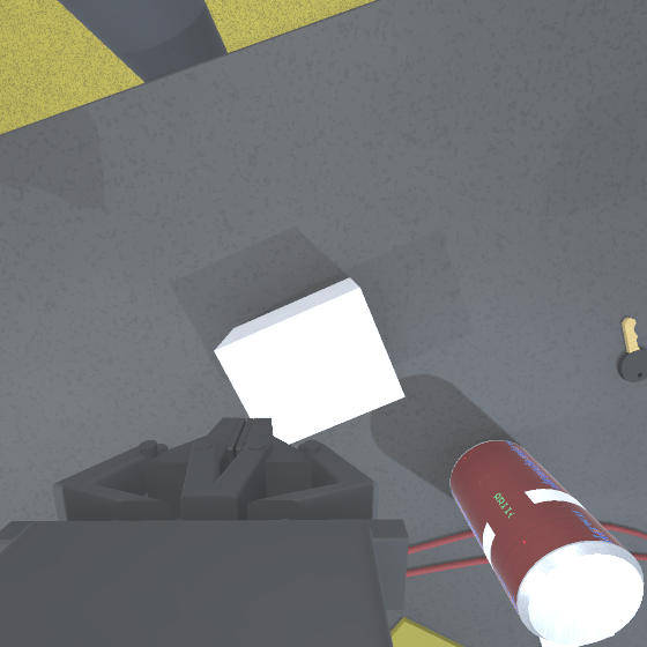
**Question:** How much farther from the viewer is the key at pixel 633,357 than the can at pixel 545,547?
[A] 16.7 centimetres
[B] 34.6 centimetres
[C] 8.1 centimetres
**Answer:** [C]

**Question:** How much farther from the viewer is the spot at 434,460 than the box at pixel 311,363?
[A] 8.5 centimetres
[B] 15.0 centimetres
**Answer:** [A]

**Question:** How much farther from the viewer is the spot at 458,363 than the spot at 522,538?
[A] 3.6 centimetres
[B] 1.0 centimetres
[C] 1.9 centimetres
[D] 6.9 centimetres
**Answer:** [D]

